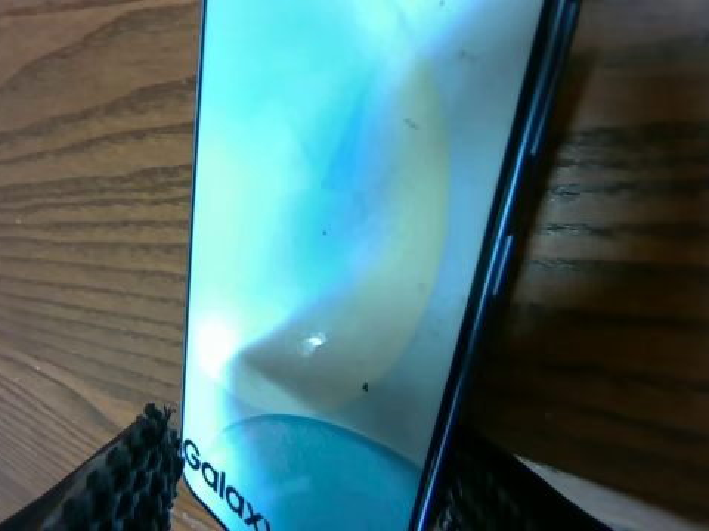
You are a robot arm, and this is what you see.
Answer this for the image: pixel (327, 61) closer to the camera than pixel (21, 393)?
Yes
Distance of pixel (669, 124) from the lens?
Estimated at 76 mm.
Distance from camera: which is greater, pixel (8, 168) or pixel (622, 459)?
Pixel (8, 168) is farther.
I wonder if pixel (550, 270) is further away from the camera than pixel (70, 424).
No
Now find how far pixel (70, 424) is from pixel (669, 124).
About 204 mm, straight-line.
